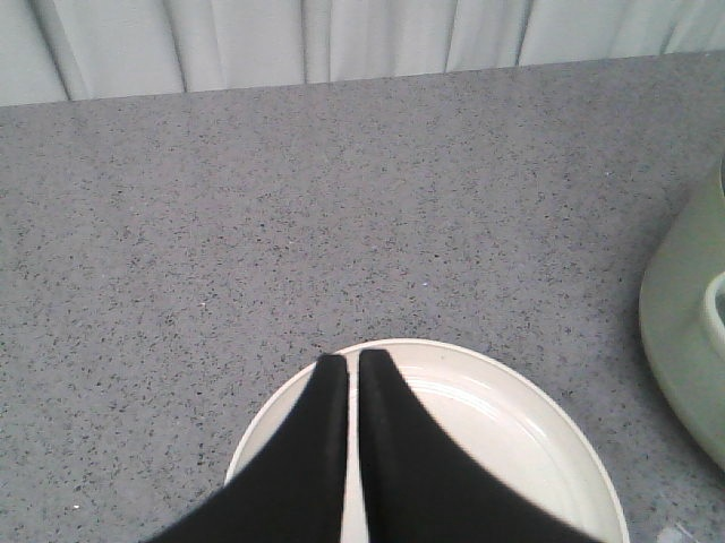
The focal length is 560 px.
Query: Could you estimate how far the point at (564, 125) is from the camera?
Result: Approx. 0.562 m.
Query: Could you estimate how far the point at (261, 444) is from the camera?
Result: Approx. 0.308 m.
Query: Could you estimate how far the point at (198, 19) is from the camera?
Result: Approx. 0.563 m.
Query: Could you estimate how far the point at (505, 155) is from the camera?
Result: Approx. 0.527 m.
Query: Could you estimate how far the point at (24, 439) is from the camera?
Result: Approx. 0.335 m.
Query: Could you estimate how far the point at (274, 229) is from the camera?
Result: Approx. 0.459 m.
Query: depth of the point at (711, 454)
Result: Approx. 0.299 m.
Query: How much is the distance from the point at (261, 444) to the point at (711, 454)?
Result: Approx. 0.241 m.
